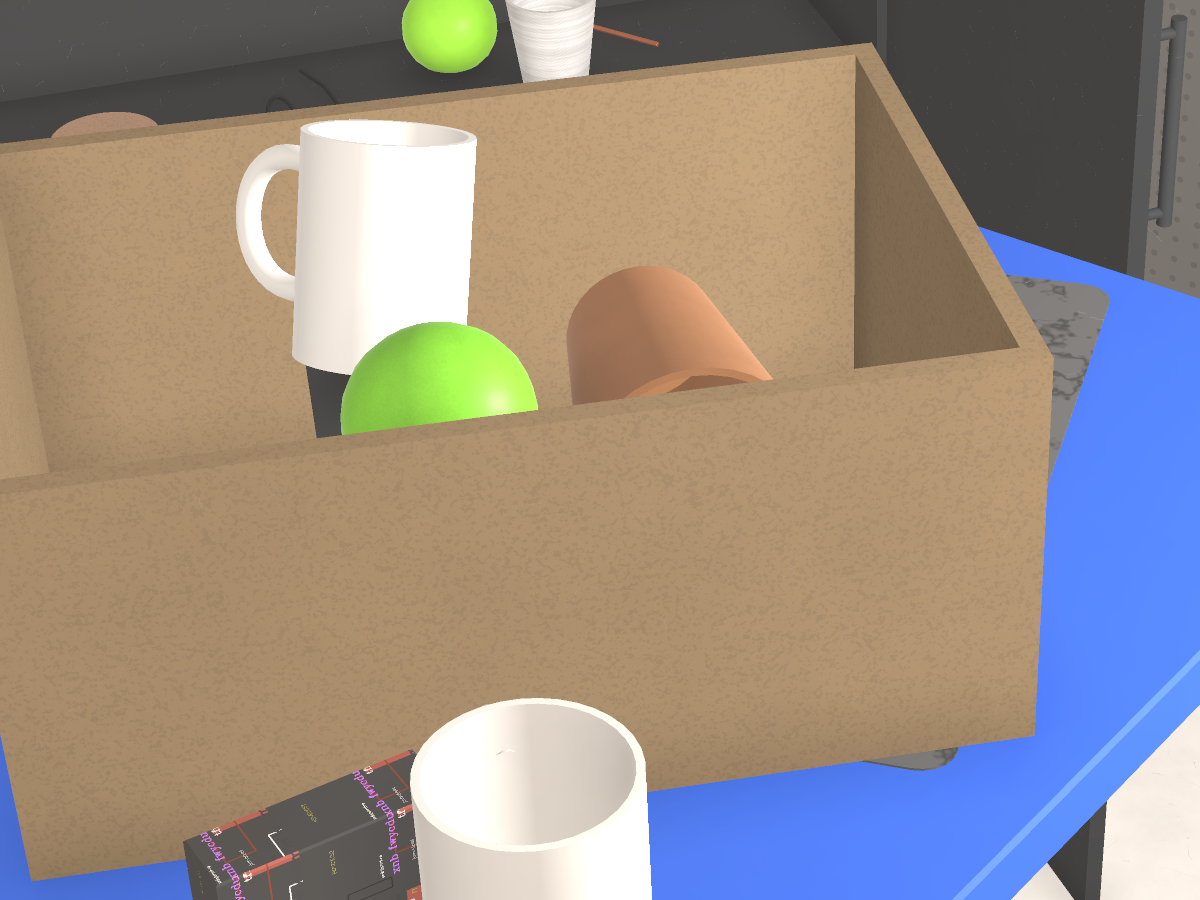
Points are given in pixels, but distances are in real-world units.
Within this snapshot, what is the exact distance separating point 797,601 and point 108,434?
0.358 metres

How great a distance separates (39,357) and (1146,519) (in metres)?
0.475

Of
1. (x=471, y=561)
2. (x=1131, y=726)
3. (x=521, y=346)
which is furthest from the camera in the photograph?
(x=521, y=346)

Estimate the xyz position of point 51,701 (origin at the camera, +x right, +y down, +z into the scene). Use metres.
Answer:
(-0.193, 0.088, 0.989)

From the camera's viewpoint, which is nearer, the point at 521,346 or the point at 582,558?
the point at 582,558

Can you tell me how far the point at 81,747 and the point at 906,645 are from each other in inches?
11.90

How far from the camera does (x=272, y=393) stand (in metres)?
1.229

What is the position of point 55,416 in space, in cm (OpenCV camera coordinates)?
(-23.5, -1.4, 121.7)

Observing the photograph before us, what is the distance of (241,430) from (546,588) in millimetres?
282

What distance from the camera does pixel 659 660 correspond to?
1024 mm

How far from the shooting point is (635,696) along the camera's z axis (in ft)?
3.385

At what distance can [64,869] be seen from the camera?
1032 millimetres

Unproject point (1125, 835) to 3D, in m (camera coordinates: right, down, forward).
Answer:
(0.443, 0.325, 2.374)

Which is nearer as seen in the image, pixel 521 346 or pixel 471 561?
pixel 471 561

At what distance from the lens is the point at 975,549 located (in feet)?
3.349

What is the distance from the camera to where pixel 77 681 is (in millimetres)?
987

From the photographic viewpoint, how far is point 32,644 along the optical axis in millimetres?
975

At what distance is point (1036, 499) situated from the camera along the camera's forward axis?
3.323ft

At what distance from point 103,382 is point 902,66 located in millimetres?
1176

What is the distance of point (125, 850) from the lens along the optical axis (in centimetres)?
103.2

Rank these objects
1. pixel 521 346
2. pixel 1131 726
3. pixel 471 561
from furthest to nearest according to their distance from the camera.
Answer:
pixel 521 346, pixel 1131 726, pixel 471 561

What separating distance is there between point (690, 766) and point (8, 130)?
1.404 m

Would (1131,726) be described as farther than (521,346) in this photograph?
No
